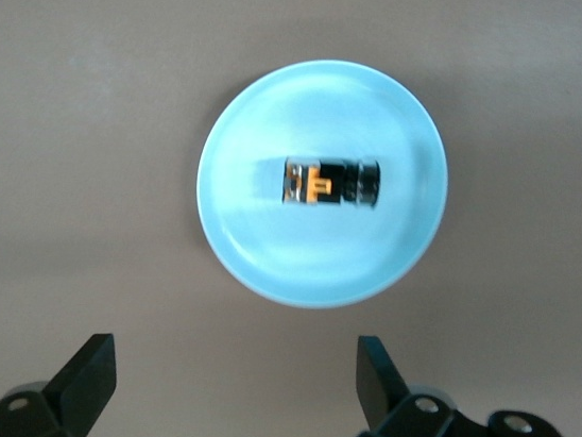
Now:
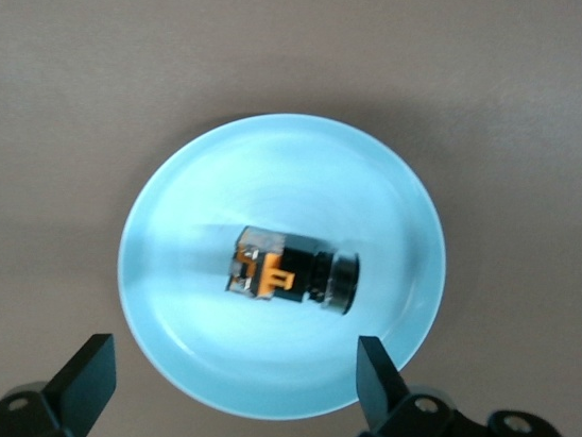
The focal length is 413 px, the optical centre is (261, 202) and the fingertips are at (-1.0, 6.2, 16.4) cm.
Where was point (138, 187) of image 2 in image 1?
[202, 137]
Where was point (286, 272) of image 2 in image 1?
[325, 180]
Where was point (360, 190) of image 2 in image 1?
[372, 116]
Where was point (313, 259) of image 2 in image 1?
[344, 170]
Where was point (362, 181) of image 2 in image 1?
[373, 108]
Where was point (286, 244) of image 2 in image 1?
[321, 161]
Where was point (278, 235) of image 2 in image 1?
[314, 157]
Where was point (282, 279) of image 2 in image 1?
[323, 186]
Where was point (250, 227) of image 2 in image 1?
[291, 156]
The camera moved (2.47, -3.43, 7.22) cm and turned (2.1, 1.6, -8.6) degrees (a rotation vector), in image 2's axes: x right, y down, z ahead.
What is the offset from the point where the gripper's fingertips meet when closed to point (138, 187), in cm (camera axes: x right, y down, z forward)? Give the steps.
Same point in image 1: (202, 137)
Lens distortion: small
Without the rotation = (202, 137) rotated by (-2.1, -1.6, 8.6) degrees = (200, 143)
Shift in x = 200 − 138 = 62 px
Pixels from centre = 200 − 261 = -61 px
Depth = (focal length × move right − pixels from centre × move ahead) ÷ shift = (413 × 2.47 − (-61) × 7.22) ÷ 62 = (1020.11 − (-440.42)) ÷ 62 = 1460.53 ÷ 62 = 23.6 cm
Right of the camera = (x − centre x) × depth ÷ focal length = (138 − 261) × 23.6 ÷ 413 = -7.0 cm
Down from the camera = (y − centre y) × depth ÷ focal length = (187 − 202) × 23.6 ÷ 413 = -0.9 cm
Offset = (right, down, depth) − fingertips = (-7.0, -0.9, 23.6) − (-1.0, 6.2, 16.4) = (-6.0, -7.1, 7.2) cm
If I closed now, would that point be between the fingertips? no
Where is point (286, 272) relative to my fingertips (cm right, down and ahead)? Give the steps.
Same point in image 1: (325, 180)
Lens distortion: small
Without the rotation = (325, 180) rotated by (-2.1, -1.6, 8.6) degrees = (315, 204)
Shift in y = 204 − 272 = -68 px
Pixels from centre = 204 − 202 = 2 px
Depth = (focal length × move down − pixels from centre × move ahead) ÷ shift = (413 × (-3.43) − 2 × 7.22) ÷ (-68) = (-1416.59 − 14.44) ÷ (-68) = -1431.03 ÷ (-68) = 21.0 cm
Right of the camera = (x − centre x) × depth ÷ focal length = (286 − 261) × 21.0 ÷ 413 = 1.3 cm
Down from the camera = (y − centre y) × depth ÷ focal length = (272 − 202) × 21.0 ÷ 413 = 3.6 cm
Offset = (right, down, depth) − fingertips = (1.3, 3.6, 21.0) − (-1.0, 6.2, 16.4) = (2.3, -2.6, 4.6) cm
If I closed now, would that point be between the fingertips? no
